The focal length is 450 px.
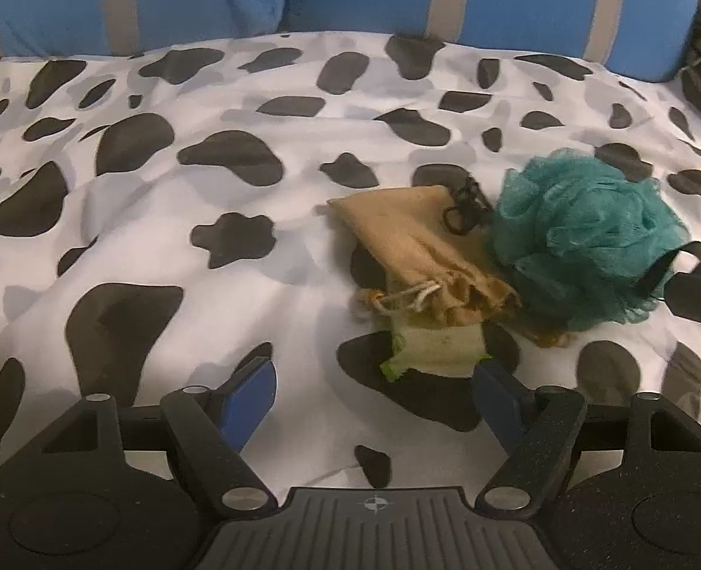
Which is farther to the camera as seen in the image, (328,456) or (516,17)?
(516,17)

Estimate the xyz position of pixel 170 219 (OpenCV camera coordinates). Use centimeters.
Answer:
(-12.6, -4.4, 29.0)

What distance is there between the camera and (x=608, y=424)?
82 mm

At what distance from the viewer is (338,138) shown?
0.36 m

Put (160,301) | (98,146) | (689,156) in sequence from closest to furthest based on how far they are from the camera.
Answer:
(160,301)
(98,146)
(689,156)

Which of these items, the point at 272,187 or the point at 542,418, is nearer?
the point at 542,418

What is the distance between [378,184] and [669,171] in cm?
30.7

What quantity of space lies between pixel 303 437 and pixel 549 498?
0.17 metres

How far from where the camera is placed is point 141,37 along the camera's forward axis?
435 millimetres

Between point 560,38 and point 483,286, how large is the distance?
432 mm

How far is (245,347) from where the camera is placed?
9.65 inches

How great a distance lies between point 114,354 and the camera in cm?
23.1

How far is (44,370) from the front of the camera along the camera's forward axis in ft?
0.68

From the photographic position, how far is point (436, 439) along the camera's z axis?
21.8 centimetres

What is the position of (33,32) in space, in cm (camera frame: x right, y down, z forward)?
(-40.2, -30.4, 37.6)

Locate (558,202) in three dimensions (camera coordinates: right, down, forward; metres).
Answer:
(0.111, -0.044, 0.215)

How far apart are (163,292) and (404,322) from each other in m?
0.15

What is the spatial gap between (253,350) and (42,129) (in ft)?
1.20

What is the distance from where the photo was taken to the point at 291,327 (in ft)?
0.83

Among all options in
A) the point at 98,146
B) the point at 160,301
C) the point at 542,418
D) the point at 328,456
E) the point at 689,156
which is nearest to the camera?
the point at 542,418

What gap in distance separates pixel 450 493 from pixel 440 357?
6.98 inches

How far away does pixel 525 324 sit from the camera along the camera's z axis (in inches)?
10.31
